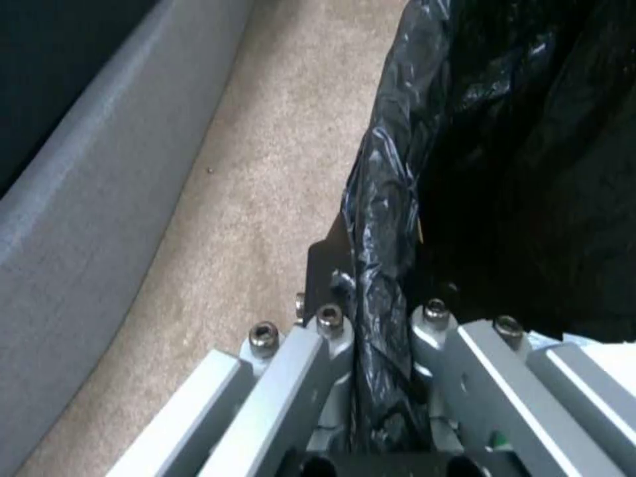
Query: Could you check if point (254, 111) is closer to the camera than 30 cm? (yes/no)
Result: No
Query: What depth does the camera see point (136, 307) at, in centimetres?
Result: 46.7 cm
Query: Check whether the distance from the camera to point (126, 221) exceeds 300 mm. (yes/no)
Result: Yes
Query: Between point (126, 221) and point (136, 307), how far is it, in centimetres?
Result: 9.7 cm
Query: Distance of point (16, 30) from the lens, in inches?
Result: 12.5 in
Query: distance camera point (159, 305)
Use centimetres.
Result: 46.3 cm
